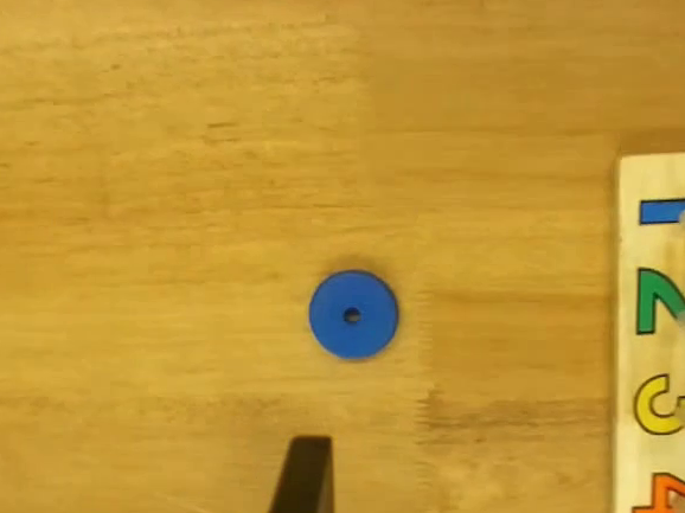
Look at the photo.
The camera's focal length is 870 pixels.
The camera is 372 millimeters above the work surface.
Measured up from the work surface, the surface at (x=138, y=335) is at 0 millimeters.
